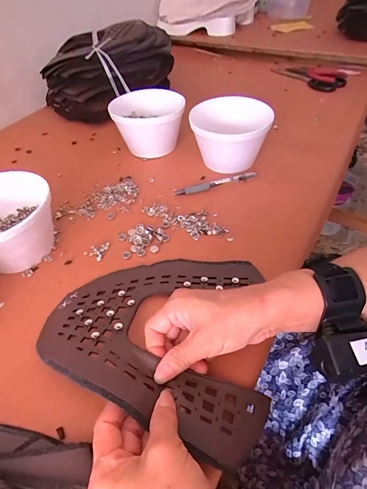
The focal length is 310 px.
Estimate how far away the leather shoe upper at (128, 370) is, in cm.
31.2
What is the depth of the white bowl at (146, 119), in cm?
54.9
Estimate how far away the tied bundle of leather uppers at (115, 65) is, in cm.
65.9
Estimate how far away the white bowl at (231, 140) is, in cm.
49.3
